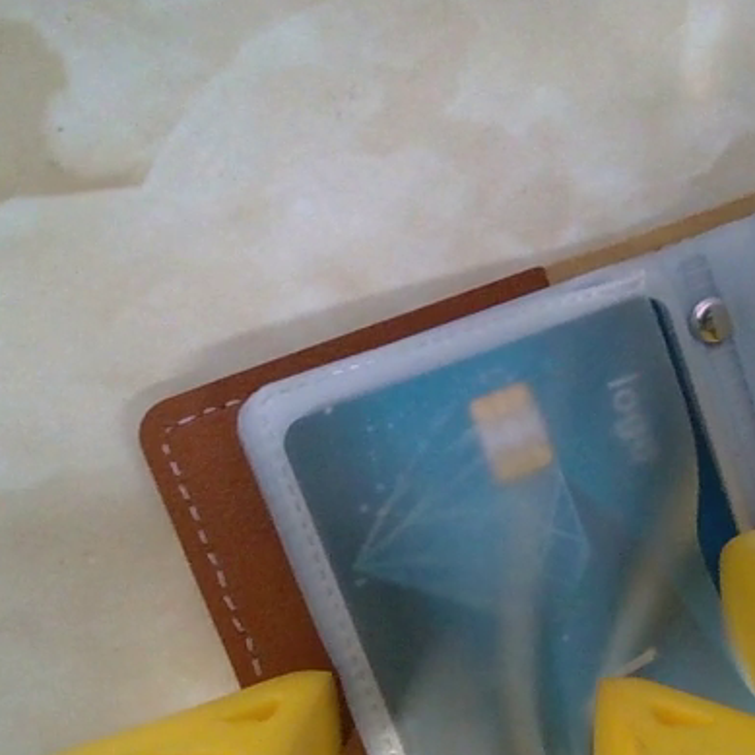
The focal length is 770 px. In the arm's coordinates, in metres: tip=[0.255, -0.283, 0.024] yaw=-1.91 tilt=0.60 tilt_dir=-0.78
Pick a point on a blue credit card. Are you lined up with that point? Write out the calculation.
Blue credit card: at (492, 526)
Where the gripper would land if lowered straight down: (465, 714)
Error right in the image ≈ 0.002 m
Error up in the image ≈ 0.023 m
Image right, in the arm's axes = (cos(yaw), sin(yaw)) = (cos(-1.91), sin(-1.91)) = (-0.333, -0.943)
Image up, in the arm's axes = (-sin(yaw), cos(yaw)) = (0.943, -0.333)
Move = error right * image right + error up * image up = 0.002 * (-0.333, -0.943) + 0.023 * (0.943, -0.333) = (0.021, -0.010) m
New position = tip + move = (0.255, -0.283) + (0.021, -0.010) = (0.276, -0.293) m
Distance to move = sqrt(0.021^2 + (-0.010)^2) = 0.023 m
Lined up (within 0.02 m)? 0.023 >= 0.02, so no
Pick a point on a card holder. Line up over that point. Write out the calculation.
Card holder: at (210, 526)
Where the gripper would land if lowered straight down: (465, 714)
Error right in the image ≈ -0.031 m
Error up in the image ≈ 0.023 m
Image right, in the arm's axes = (cos(yaw), sin(yaw)) = (cos(-1.91), sin(-1.91)) = (-0.333, -0.943)
Image up, in the arm's axes = (-sin(yaw), cos(yaw)) = (0.943, -0.333)
Move = error right * image right + error up * image up = -0.031 * (-0.333, -0.943) + 0.023 * (0.943, -0.333) = (0.032, 0.022) m
New position = tip + move = (0.255, -0.283) + (0.032, 0.022) = (0.287, -0.261) m
Distance to move = sqrt(0.032^2 + 0.022^2) = 0.039 m
Lined up before moving (within 0.02 m)? 0.039 >= 0.02, so no
